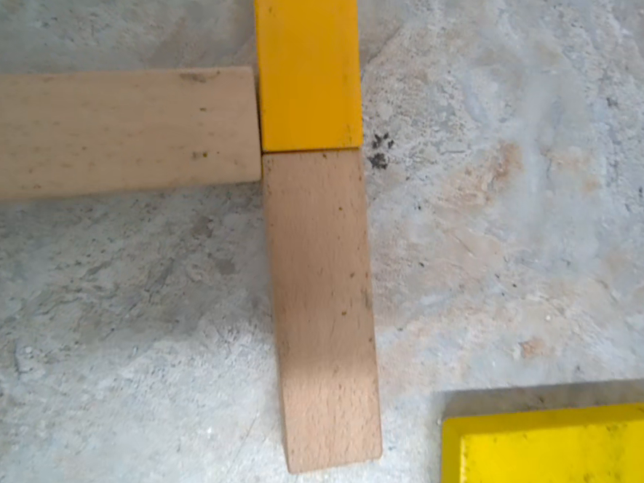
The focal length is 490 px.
Taking the point at (x=50, y=81) as the reference, how far behind it is the point at (x=213, y=335) in depth?
=> 2.7 centimeters
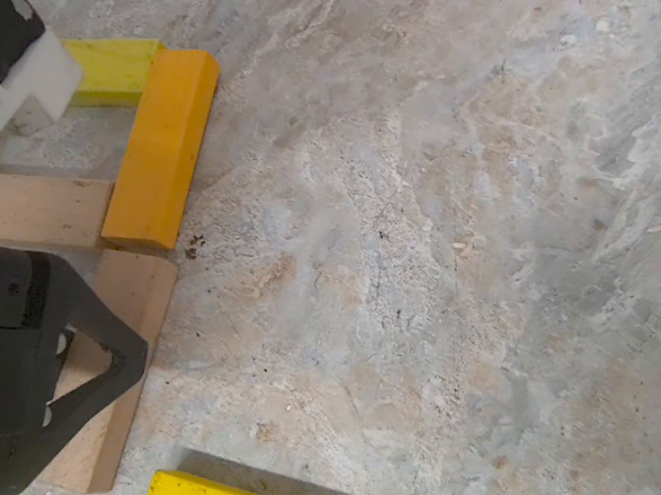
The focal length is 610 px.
Taking the point at (x=543, y=164) as the reference, how far behind it is the point at (x=338, y=126) in depth?
=> 4.1 centimeters
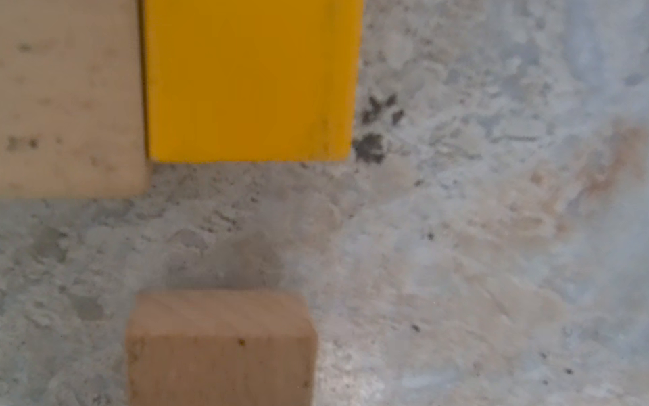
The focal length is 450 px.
Taking the point at (x=63, y=83) as the reference, how far behind it is the point at (x=635, y=345) in depth?
=> 5.2 centimeters
